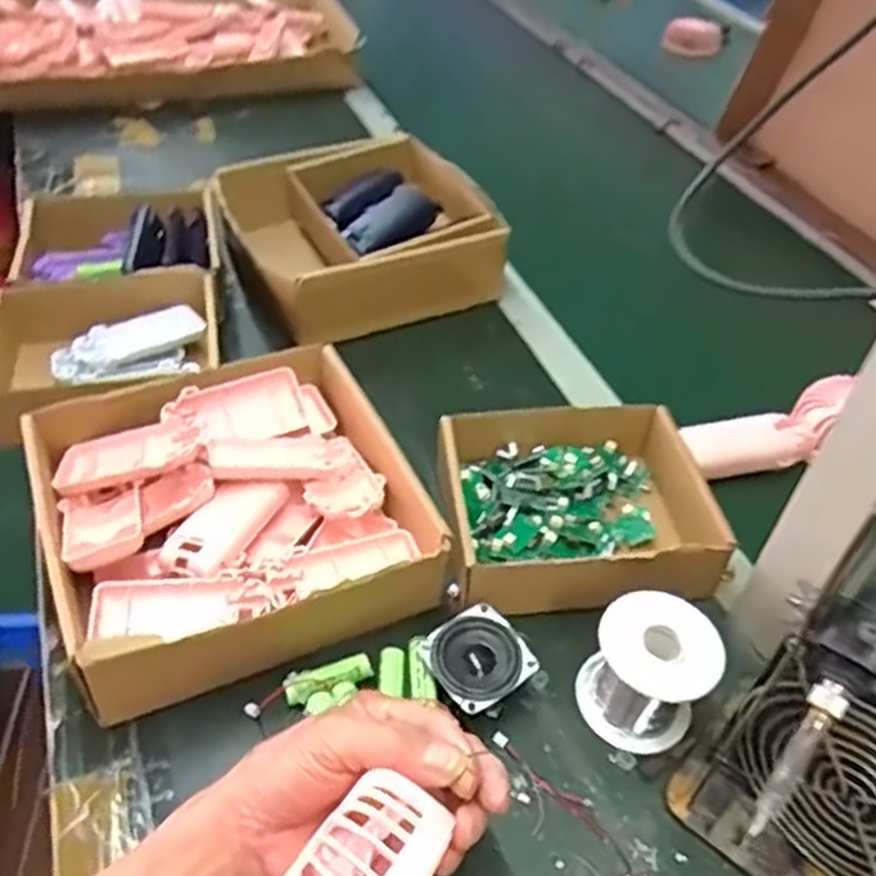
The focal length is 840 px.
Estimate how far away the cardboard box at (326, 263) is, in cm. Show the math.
Opposite edges: (248, 261), (491, 201)
True span ≈ 23.5 cm
Apparent span = √((491 - 248)² + (261 - 201)²) = 250 px
Distance = focal length · true span / apparent span = 840 · 23.5 / 250 = 79.0 cm
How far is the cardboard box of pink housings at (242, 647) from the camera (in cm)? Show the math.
Opposite edges: (56, 618), (422, 483)
True span ≈ 24.8 cm
Apparent span = √((422 - 56)² + (618 - 483)²) = 390 px
Distance = focal length · true span / apparent span = 840 · 24.8 / 390 = 53.4 cm
